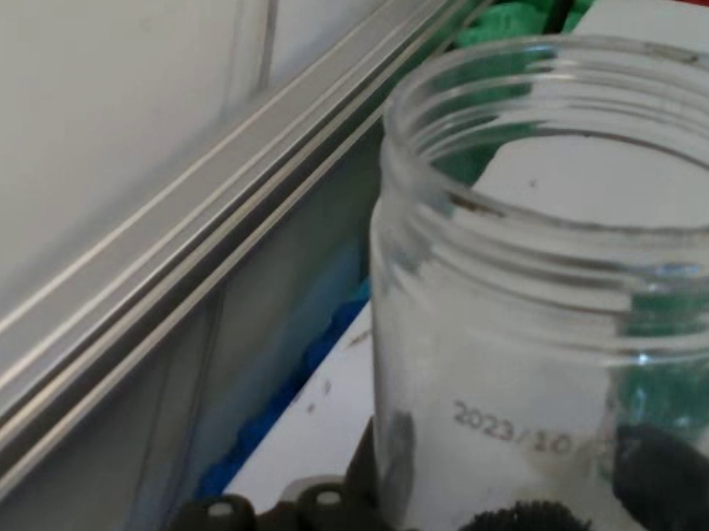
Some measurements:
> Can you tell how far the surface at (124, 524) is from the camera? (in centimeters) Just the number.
74.7
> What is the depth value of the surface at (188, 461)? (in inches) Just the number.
31.9
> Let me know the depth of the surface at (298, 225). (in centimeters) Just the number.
83.5
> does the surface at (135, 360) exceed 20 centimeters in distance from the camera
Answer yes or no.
yes
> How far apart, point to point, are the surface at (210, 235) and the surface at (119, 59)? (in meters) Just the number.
0.124
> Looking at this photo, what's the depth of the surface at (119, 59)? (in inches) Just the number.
22.2
